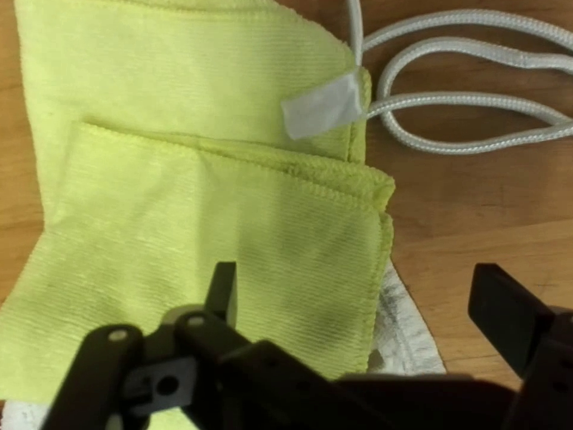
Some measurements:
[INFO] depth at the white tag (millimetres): 184
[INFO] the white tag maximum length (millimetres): 33
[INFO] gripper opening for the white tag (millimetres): 18
